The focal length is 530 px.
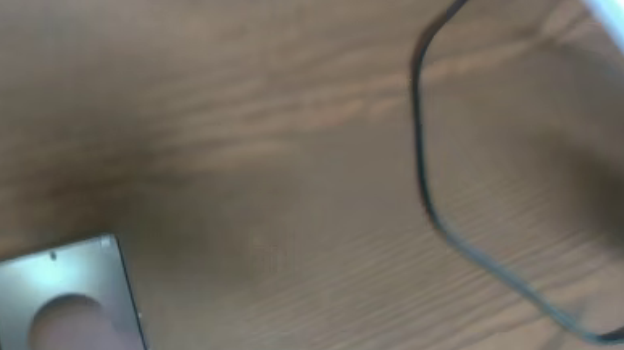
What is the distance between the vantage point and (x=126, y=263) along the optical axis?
297mm

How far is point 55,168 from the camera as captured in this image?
1.012 ft

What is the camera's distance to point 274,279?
32.0 cm

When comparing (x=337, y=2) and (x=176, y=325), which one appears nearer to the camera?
(x=176, y=325)

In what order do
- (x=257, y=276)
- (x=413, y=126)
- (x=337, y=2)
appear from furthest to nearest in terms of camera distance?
(x=337, y=2) → (x=413, y=126) → (x=257, y=276)

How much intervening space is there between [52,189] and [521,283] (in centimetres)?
31.1

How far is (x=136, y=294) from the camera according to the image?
0.293m

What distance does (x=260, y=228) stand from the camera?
0.331 m

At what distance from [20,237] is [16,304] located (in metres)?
0.041

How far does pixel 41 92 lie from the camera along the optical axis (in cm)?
32.5

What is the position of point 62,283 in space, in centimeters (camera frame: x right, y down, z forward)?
(-14.0, 6.0, 27.5)

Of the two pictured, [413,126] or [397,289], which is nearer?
[397,289]

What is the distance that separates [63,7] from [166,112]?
0.355 ft

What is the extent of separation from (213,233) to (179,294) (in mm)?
44

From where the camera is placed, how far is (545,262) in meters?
0.378

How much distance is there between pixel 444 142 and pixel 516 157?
0.057 m

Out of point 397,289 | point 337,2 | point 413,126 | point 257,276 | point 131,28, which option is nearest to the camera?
point 257,276

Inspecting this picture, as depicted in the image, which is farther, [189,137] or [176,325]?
[189,137]

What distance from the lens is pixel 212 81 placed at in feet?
1.192

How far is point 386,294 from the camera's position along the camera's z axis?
0.337 metres

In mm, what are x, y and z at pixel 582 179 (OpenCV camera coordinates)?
(198, 5, 415)

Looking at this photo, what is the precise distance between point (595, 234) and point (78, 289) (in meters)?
0.354

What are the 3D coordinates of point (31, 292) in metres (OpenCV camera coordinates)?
(-0.155, 0.065, 0.269)
